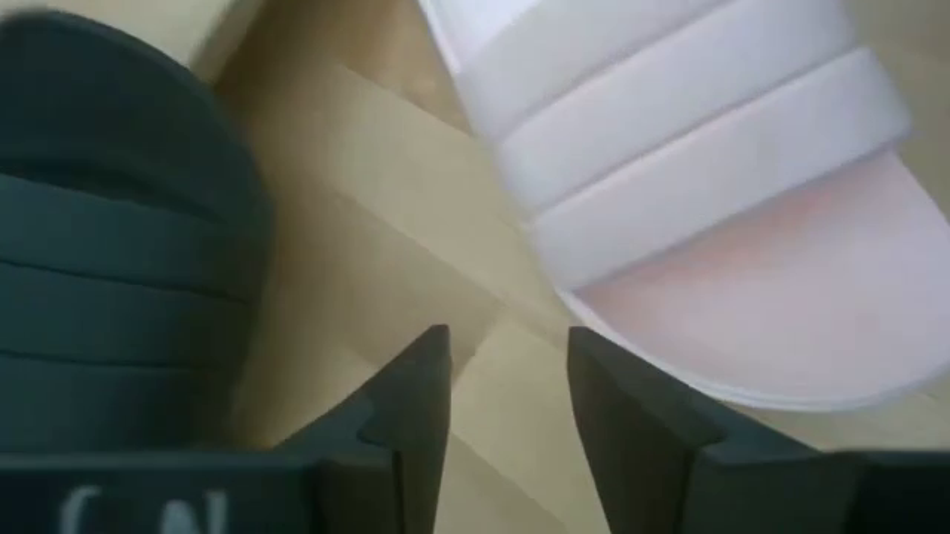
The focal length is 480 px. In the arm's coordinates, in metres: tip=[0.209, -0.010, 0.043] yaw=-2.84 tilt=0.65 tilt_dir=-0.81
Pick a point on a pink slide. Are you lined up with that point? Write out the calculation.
Pink slide: pixel (690, 123)
Spot straight below the gripper: (560, 352)
Error right in the image: about 0.041 m
Error up in the image: about 0.052 m
Image right, in the arm's axes = (cos(yaw), sin(yaw)) = (cos(-2.84), sin(-2.84)) = (-0.955, -0.297)
Image up, in the arm's axes = (-sin(yaw), cos(yaw)) = (0.297, -0.955)
Move = error right * image right + error up * image up = 0.041 * (-0.955, -0.297) + 0.052 * (0.297, -0.955) = (-0.024, -0.062) m
Target = tip + move = (0.209, -0.010) + (-0.024, -0.062) = (0.185, -0.072) m
Distance to move = sqrt((-0.024)^2 + (-0.062)^2) = 0.066 m
Lined up (within 0.02 m)? 0.066 >= 0.02, so no
